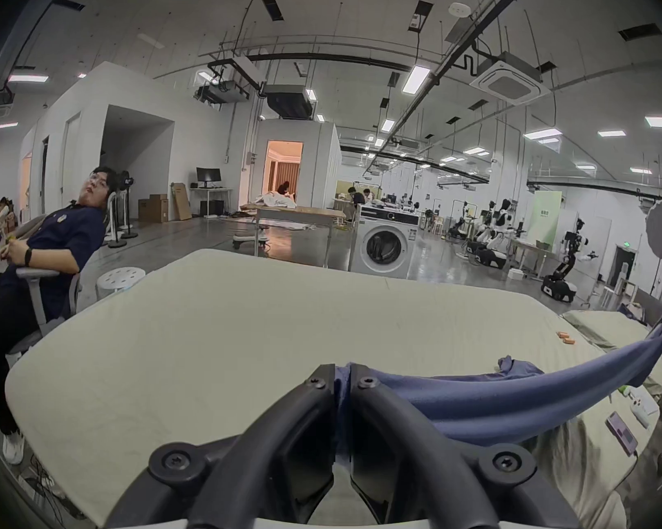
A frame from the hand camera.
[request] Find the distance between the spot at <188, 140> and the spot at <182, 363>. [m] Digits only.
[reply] 6.10
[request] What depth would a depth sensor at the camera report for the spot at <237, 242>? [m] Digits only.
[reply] 3.14
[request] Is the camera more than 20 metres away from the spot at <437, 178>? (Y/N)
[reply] N
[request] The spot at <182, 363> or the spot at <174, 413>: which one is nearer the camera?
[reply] spot at <174, 413>
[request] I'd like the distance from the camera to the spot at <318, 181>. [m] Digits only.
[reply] 6.74
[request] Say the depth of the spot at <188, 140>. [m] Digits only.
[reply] 4.46
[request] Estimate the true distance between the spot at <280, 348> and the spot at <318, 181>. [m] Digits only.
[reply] 6.80
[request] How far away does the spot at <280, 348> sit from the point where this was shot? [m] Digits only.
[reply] 0.52
